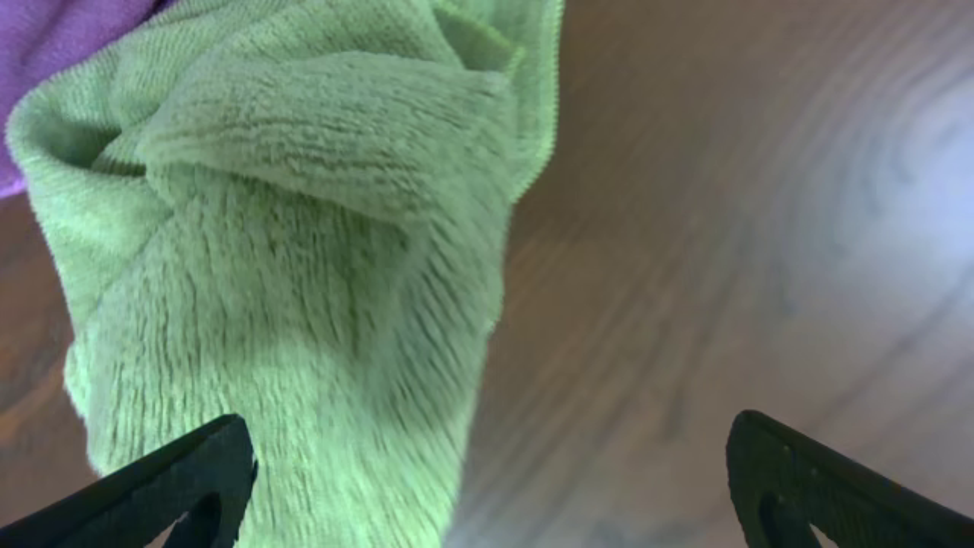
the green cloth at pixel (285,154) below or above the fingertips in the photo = above
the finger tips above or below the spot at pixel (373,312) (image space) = below
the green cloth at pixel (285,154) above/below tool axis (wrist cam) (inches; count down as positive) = -2
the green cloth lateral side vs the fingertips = left
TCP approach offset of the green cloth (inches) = 2
